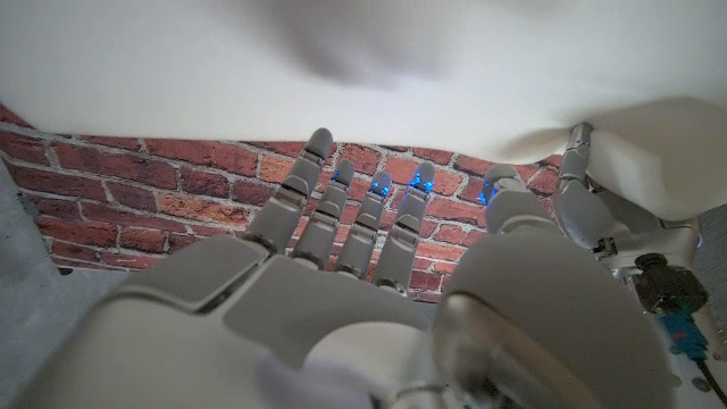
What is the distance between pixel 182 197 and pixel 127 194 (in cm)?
10.0

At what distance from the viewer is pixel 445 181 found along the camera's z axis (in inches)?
22.01

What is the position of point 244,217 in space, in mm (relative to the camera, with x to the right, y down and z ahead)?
(-283, 9, 579)

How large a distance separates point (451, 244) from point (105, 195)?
796 mm

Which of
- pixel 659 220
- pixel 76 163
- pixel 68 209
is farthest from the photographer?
pixel 68 209

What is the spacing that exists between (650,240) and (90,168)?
0.830m

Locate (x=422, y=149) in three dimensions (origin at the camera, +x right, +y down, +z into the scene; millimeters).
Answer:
(106, -117, 500)

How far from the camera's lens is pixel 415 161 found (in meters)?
0.518

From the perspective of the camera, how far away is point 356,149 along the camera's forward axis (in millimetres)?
490

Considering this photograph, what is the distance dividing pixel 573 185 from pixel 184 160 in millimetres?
599

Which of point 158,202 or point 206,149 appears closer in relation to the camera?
point 206,149

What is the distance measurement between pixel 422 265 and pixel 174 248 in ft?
2.158

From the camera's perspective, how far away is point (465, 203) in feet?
1.994

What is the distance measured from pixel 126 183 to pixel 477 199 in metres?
0.744

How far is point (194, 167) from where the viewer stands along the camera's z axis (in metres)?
0.488

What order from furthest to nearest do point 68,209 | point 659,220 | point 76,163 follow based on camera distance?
point 68,209, point 76,163, point 659,220

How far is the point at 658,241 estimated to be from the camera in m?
0.246

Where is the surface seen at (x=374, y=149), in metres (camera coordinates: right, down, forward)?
(0.012, -0.116, 0.493)

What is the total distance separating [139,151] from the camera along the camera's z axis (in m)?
0.457

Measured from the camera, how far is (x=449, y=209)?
61.6 cm

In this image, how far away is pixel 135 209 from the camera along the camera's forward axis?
0.538 meters

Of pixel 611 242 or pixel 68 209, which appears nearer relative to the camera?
pixel 611 242

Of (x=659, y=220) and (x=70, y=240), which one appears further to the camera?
(x=70, y=240)
